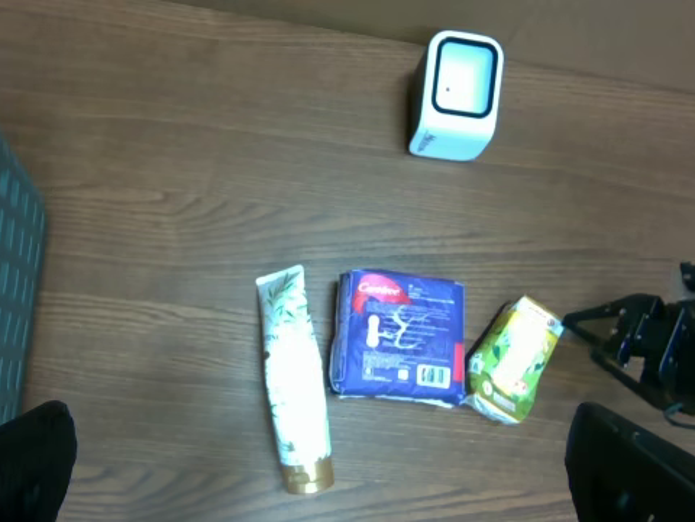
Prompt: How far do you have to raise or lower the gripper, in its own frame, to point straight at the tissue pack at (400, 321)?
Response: Down: 184 mm.

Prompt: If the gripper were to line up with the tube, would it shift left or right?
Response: Left.

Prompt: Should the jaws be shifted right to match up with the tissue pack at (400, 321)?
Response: Yep.

